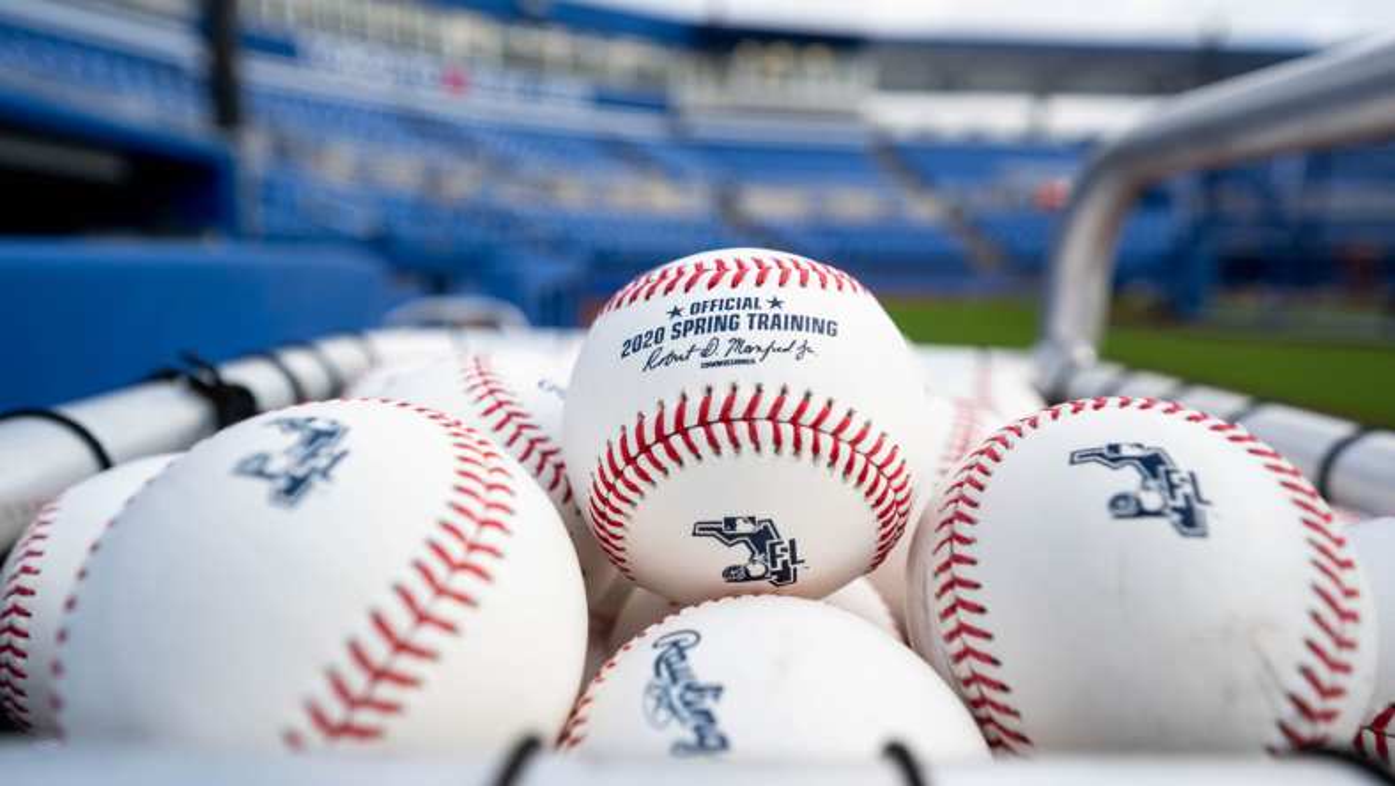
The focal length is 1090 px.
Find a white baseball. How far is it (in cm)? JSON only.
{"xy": [326, 592], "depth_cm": 14.5}
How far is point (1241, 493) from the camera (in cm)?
17.0
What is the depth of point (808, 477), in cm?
19.6
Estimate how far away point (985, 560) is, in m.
0.178
